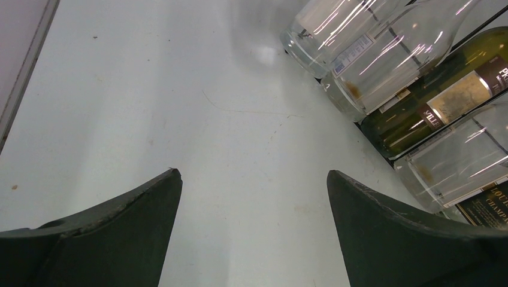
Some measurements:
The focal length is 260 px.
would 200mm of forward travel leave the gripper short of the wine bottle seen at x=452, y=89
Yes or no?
No.

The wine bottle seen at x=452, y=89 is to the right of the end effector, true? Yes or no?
Yes.

